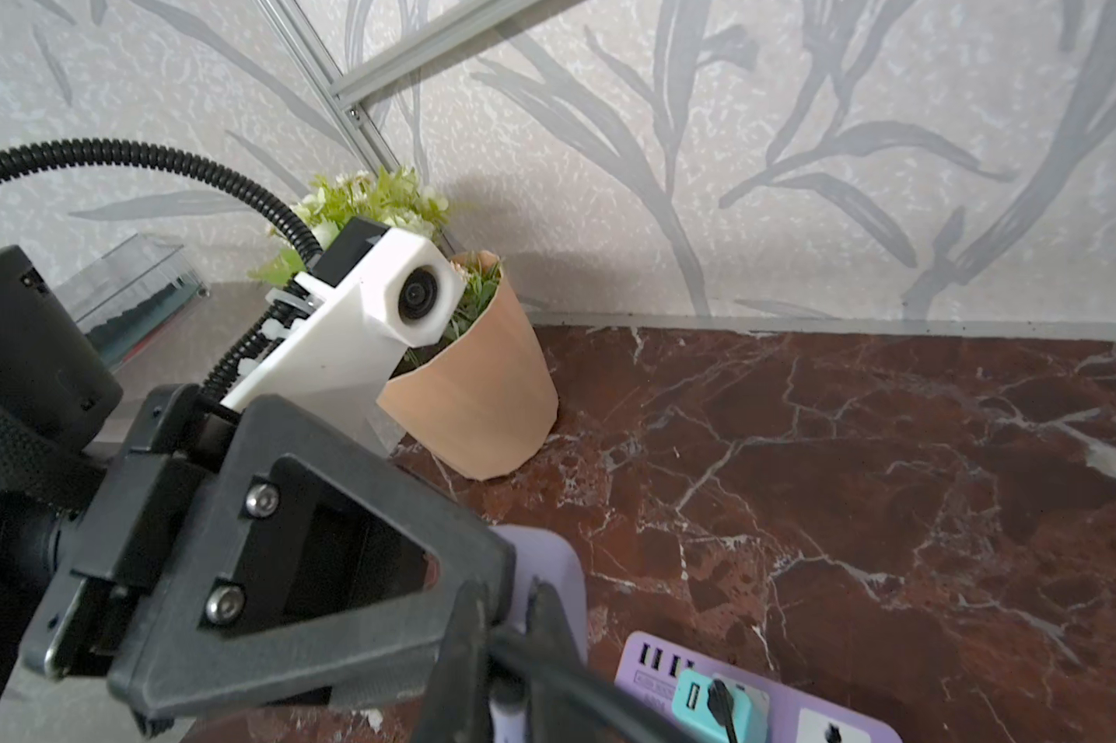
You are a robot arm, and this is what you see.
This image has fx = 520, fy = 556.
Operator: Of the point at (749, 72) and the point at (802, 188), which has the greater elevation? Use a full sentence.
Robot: Of the point at (749, 72) and the point at (802, 188), the point at (749, 72) is higher.
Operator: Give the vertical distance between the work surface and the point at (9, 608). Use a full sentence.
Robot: Relative to the work surface, the height of the point at (9, 608) is 341 millimetres.
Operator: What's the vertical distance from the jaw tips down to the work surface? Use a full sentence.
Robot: The tool tip's height over the work surface is 333 millimetres.
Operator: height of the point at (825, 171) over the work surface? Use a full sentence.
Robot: Measured up from the work surface, the point at (825, 171) is at 142 millimetres.
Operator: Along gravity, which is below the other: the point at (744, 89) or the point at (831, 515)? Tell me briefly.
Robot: The one that's lower is the point at (831, 515).
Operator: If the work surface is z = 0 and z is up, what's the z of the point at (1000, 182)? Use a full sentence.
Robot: Measured up from the work surface, the point at (1000, 182) is at 109 millimetres.
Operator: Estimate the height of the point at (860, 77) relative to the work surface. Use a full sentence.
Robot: Measured up from the work surface, the point at (860, 77) is at 212 millimetres.
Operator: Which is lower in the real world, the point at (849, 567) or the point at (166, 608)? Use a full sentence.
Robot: Of the point at (849, 567) and the point at (166, 608), the point at (849, 567) is lower.
